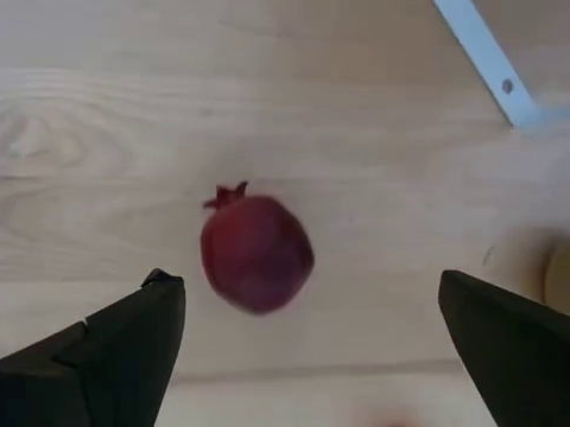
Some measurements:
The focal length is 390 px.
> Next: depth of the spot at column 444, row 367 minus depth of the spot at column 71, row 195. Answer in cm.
That's about 3.4 centimeters.
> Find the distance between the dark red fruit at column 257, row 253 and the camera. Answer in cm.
14.6 centimeters, roughly.
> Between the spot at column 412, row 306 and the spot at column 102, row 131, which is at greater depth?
Probably the spot at column 412, row 306.
